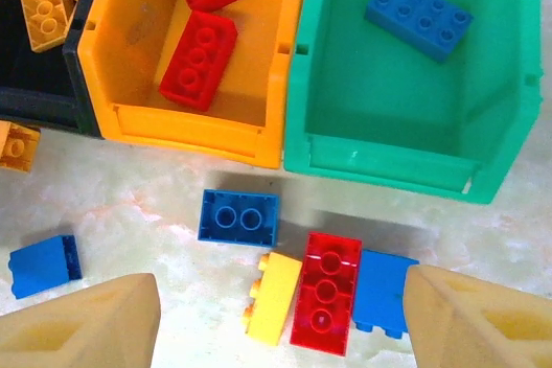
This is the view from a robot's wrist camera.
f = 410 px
<question>If the gripper is at the image centre, which way, left or right, must it move in the image to reach the blue lego at (406, 8)?</question>
<answer>right</answer>
<question>If a text caption were centered exactly between the blue brick at (233, 217) and the blue lego at (406, 8), on which side of the caption would the blue brick at (233, 217) be: left or right?</question>
<answer>left</answer>
